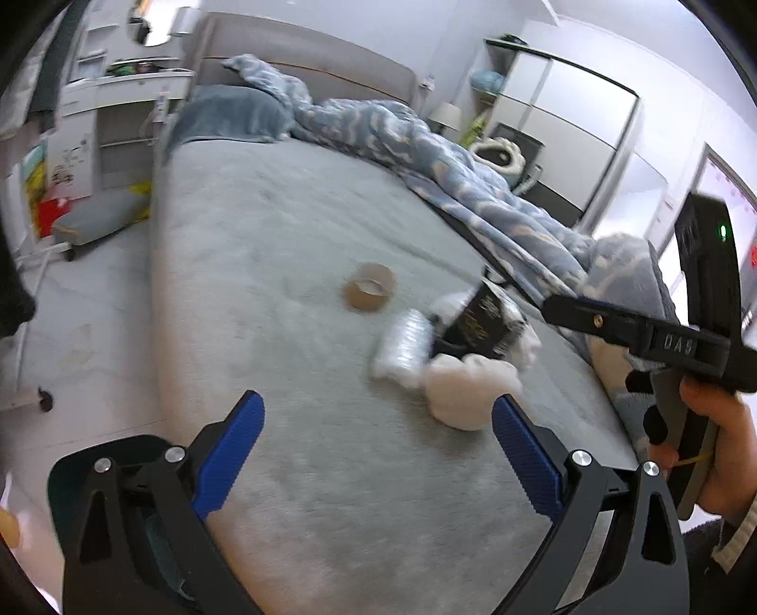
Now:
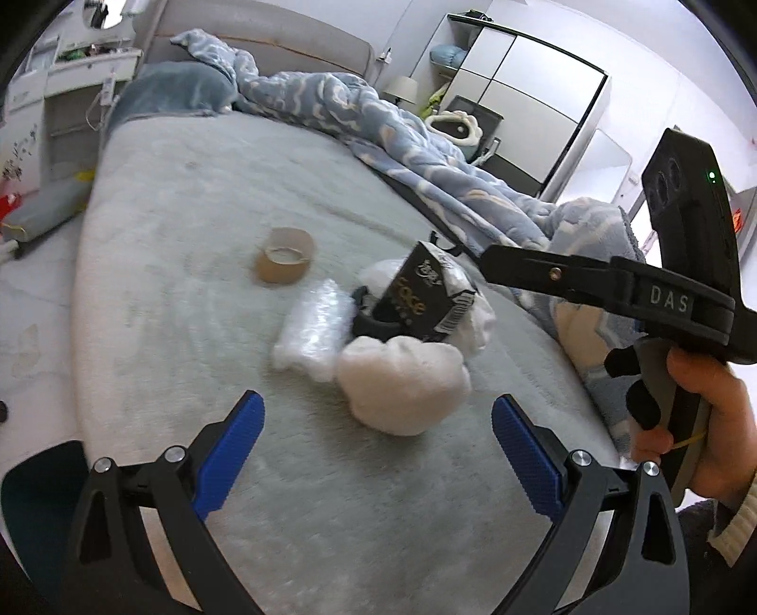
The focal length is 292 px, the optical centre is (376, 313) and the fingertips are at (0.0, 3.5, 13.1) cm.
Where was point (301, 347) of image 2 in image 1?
[398, 361]
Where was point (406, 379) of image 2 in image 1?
[479, 386]
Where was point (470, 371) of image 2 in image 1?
[521, 383]
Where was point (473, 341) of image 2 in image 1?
[521, 362]
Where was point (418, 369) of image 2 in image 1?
[488, 379]
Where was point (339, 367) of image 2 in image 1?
[427, 377]
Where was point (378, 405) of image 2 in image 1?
[453, 407]
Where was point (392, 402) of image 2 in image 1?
[466, 404]
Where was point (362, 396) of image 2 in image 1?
[442, 399]
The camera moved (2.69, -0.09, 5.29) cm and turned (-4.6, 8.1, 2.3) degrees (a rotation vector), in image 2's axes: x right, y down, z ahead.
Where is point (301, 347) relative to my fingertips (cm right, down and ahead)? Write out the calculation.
Same point in image 1: (398, 361)
Lens distortion: small
Corrected for the turn = (398, 361) rotated by (4.6, -8.1, -2.3) degrees = (358, 337)
Shift in x = 358 - 301 = 57 px
Pixels from centre = 358 - 376 = -18 px
Depth = (focal length · move right - pixels from centre · move ahead) / shift = (292 · 2.69 - (-18) · 5.29) / 57 = (785.48 - (-95.22)) / 57 = 880.7 / 57 = 15.5 cm
Right of the camera ≈ -4.1 cm
Down from the camera ≈ 1.9 cm
From the fingertips = (right, down, depth) - fingertips = (-4.1, 1.9, 15.5) - (0.0, 3.5, 13.1) = (-4.1, -1.6, 2.4) cm
If I closed now, would that point be between the fingertips? no
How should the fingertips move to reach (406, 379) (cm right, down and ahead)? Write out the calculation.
Same point in image 1: (479, 386)
Lens distortion: too large to triangulate
Depth ≈ 12.4 cm
Right of the camera = (x - centre x) · depth / focal length = (406 - 376) · 12.4 / 292 = 1.3 cm
Down from the camera = (y - centre y) · depth / focal length = (379 - 313) · 12.4 / 292 = 2.8 cm
From the fingertips = (right, down, depth) - fingertips = (1.3, 2.8, 12.4) - (0.0, 3.5, 13.1) = (1.3, -0.7, -0.7) cm
If I closed now, would that point be between the fingertips? yes
